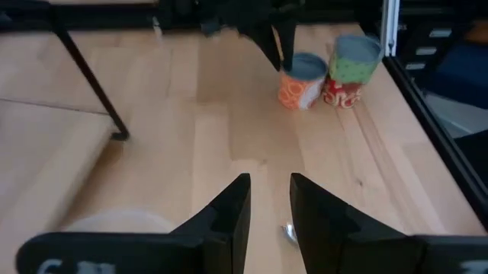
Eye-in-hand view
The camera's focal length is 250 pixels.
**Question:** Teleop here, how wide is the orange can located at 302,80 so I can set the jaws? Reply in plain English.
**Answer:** About 5.8 centimeters, judging by the image.

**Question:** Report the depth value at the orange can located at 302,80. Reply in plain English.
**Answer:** Maybe 32.6 centimeters.

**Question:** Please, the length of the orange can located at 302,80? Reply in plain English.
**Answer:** Roughly 8.1 centimeters at its longest.

